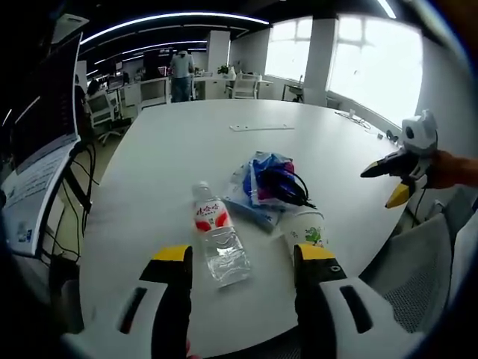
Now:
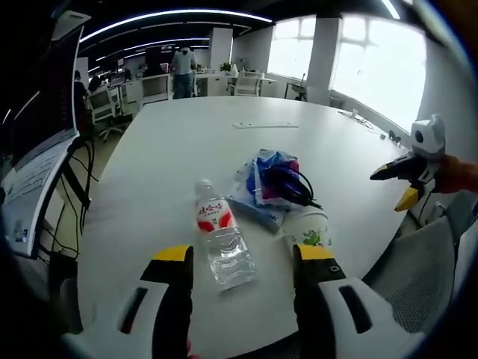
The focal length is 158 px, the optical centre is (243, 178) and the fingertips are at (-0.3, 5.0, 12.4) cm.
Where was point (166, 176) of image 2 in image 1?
[164, 179]
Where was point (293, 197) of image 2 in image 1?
[288, 198]
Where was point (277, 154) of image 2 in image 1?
[272, 156]
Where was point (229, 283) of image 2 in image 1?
[226, 280]
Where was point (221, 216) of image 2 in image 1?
[217, 216]
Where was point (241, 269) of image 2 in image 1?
[237, 267]
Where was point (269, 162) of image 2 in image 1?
[265, 164]
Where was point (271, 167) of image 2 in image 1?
[266, 168]
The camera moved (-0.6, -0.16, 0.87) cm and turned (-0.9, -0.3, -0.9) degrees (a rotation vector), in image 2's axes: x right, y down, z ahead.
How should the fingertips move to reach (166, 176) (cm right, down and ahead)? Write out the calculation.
In image 1: (164, 179)
Lens distortion: small
With the camera's turn undone = (164, 179) rotated by (0.9, 0.3, 0.9) degrees = (165, 175)
Disparity in x = 165 - 166 = -1 px, too small to triangulate
Depth by eye: about 32.0 cm
Right of the camera: about -17.2 cm
Down from the camera: about -0.3 cm
Offset = (right, down, depth) - fingertips = (-17.2, -0.3, 32.0) - (-0.3, 5.0, 12.4) = (-16.9, -5.3, 19.6) cm
Would closing now pinch that exact spot? no
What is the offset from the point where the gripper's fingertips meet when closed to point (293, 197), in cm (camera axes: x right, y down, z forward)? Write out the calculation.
In image 1: (288, 198)
Lens distortion: small
With the camera's turn undone = (288, 198) rotated by (0.9, 0.3, 0.9) degrees = (289, 196)
Disparity in x = 289 - 293 = -4 px, too small to triangulate
Depth by eye: about 25.2 cm
Right of the camera: about 8.3 cm
Down from the camera: about 3.2 cm
Offset = (right, down, depth) - fingertips = (8.3, 3.2, 25.2) - (-0.3, 5.0, 12.4) = (8.6, -1.8, 12.8) cm
Would closing now pinch that exact spot? no
